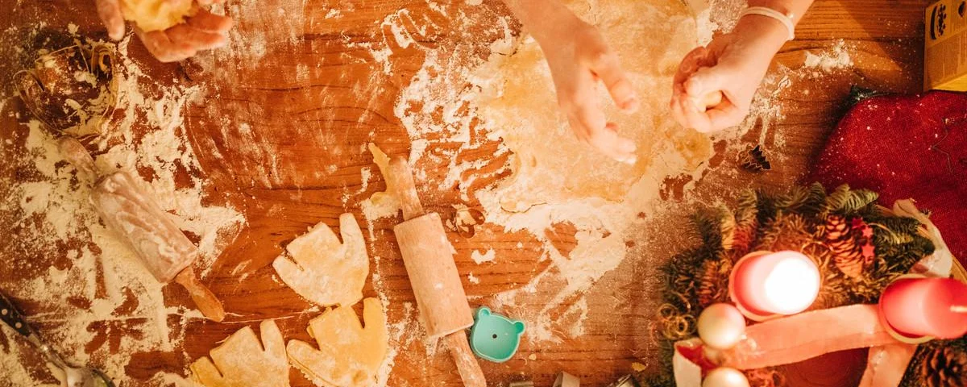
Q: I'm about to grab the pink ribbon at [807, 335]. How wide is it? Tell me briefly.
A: The pink ribbon at [807, 335] is approximately 4.8 centimetres in width.
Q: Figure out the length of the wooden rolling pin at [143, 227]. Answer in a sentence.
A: The object referred to as the wooden rolling pin at [143, 227] is roughly 32.3 centimetres long.
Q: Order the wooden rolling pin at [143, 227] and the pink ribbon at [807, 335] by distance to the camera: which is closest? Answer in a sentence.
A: Between the wooden rolling pin at [143, 227] and the pink ribbon at [807, 335], the one more in the foreground is the pink ribbon.
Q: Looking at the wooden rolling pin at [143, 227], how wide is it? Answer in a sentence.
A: To fit around the wooden rolling pin at [143, 227], the fingers should spread 6.2 centimetres.
